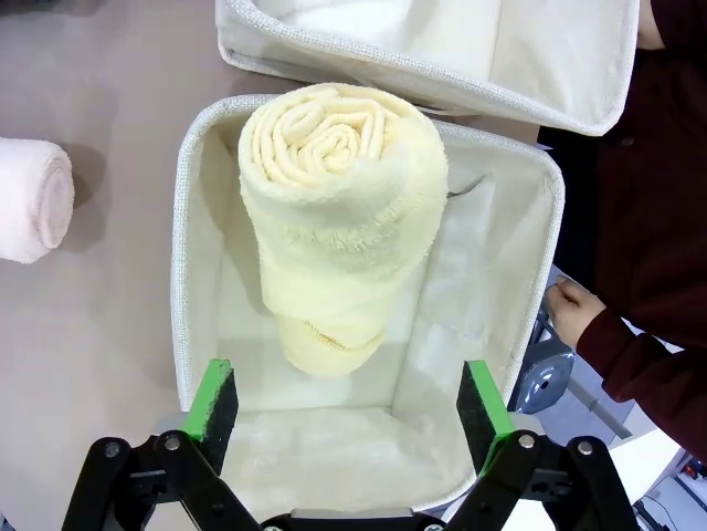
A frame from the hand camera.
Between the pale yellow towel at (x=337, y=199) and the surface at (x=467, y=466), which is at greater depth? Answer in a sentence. That would be the surface at (x=467, y=466).
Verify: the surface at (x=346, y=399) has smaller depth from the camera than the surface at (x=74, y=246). Nope
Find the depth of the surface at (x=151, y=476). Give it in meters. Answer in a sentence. It's roughly 0.083 m from the lens.
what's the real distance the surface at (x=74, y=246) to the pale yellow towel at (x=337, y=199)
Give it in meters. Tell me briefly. ~0.239 m
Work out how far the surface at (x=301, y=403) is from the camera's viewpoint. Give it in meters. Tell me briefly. Around 0.364 m.
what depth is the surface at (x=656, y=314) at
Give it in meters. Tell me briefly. Estimated at 0.372 m.
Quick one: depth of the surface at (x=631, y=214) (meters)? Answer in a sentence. The camera is 0.384 m from the surface at (x=631, y=214).
